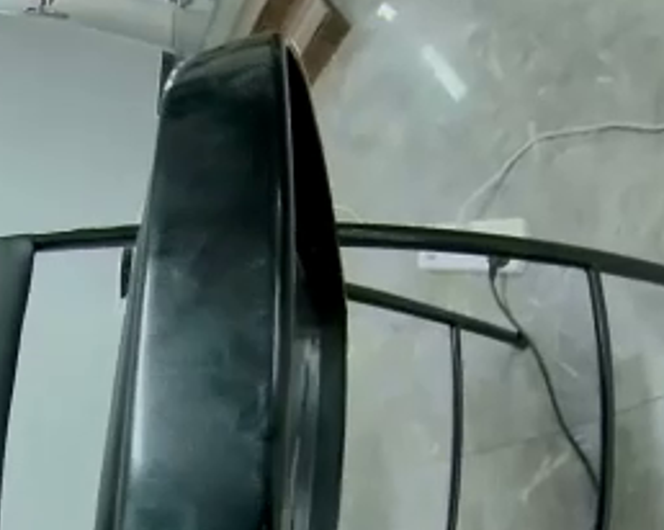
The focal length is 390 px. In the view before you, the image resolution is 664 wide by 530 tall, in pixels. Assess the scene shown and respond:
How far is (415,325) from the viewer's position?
0.91 metres

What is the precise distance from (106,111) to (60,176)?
25.51 inches

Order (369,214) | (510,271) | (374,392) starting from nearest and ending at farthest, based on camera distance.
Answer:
(510,271) < (374,392) < (369,214)

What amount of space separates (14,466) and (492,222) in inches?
55.35

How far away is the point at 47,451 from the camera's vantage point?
883 millimetres

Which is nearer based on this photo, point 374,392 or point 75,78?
point 374,392

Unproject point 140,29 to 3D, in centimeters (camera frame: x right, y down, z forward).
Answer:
(-133.8, -201.0, 287.2)

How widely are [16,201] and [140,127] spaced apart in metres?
0.93

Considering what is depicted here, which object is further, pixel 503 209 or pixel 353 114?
pixel 353 114

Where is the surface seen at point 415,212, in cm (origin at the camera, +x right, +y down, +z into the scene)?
(19.8, -12.6, 101.2)

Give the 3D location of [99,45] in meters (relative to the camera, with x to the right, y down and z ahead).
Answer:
(-1.460, -1.689, 2.432)

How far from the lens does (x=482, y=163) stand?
2.920ft

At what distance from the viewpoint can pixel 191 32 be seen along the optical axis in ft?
8.26

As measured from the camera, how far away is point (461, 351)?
787 mm

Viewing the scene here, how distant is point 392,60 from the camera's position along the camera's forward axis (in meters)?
1.22

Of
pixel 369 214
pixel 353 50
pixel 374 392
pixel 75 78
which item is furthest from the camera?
pixel 75 78

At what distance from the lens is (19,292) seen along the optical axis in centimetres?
30.4

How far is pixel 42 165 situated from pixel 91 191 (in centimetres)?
28.1

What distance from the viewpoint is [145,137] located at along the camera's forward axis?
6.728 feet

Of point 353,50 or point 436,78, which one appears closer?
point 436,78

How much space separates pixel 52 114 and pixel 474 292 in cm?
214.7

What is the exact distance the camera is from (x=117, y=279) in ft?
4.66

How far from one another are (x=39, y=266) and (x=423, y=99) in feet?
4.58
